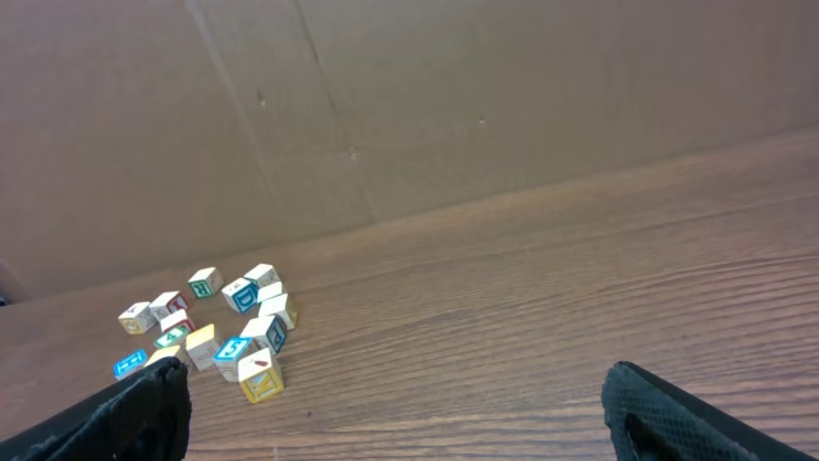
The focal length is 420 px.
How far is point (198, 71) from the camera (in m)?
0.585
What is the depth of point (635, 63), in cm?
51.8
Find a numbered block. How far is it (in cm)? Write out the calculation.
Position in the image: (239, 346)
Endpoints: (223, 373), (244, 338)
Size in pixels = √((244 - 223)² + (373 - 338)²) = 41 px
Real size ≈ 3.7 cm
Depth = focal length × real size / size in pixels = 420 × 3.7 / 41 = 37.9 cm
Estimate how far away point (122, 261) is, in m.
0.787
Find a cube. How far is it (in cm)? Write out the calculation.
Position in the image: (260, 370)
Endpoints: (249, 355), (270, 396)
Size in pixels = √((270 - 249)² + (396 - 355)²) = 46 px
Real size ≈ 4.2 cm
Depth = focal length × real size / size in pixels = 420 × 4.2 / 46 = 38.3 cm
